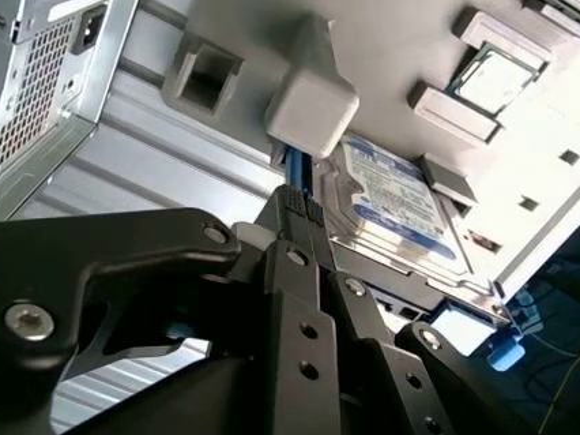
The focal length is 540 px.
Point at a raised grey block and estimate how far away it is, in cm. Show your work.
Location: (308, 97)
Edge pixels: (283, 76), (358, 100)
Size in pixels = √((358 - 283)² + (100 - 76)²) = 79 px
Real size ≈ 3.0 cm
Distance from the camera = focal length × real size / size in pixels = 540 × 3.0 / 79 = 20.5 cm
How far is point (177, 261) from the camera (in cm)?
10.4
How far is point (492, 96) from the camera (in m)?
0.32
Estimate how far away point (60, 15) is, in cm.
19.5
